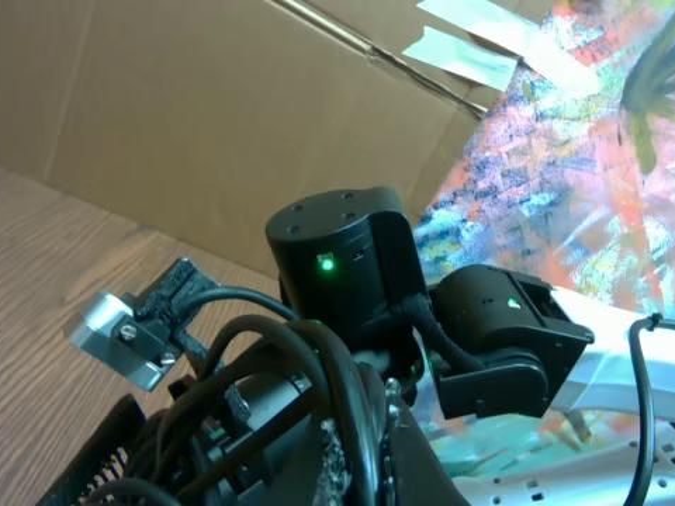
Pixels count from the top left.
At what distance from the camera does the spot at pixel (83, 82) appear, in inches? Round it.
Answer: 29
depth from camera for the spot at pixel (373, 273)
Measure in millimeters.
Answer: 221
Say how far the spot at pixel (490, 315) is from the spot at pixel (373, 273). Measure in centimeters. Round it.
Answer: 7
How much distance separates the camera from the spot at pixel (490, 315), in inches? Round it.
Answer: 9
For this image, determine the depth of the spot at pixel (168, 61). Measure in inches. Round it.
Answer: 28
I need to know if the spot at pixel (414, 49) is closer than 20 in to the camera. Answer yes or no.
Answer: no
